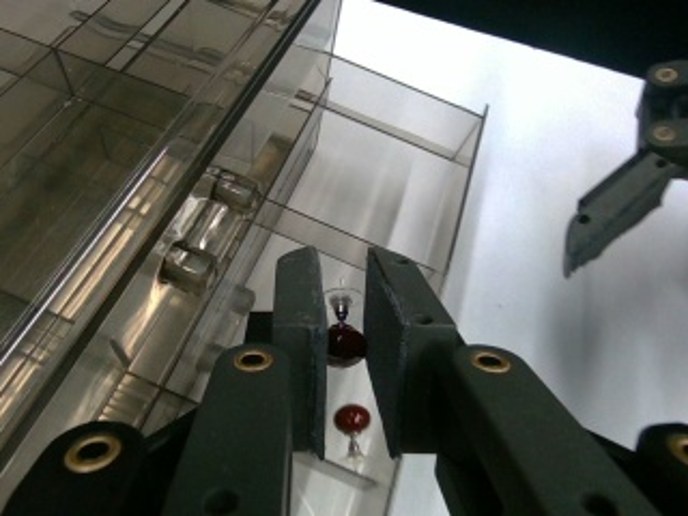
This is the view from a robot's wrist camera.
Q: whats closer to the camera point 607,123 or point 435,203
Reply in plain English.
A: Point 435,203 is closer to the camera.
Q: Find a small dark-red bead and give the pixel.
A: 345,347
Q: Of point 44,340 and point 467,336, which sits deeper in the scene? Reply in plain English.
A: The farther one is point 467,336.
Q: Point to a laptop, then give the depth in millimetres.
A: There isn't a laptop in this view.
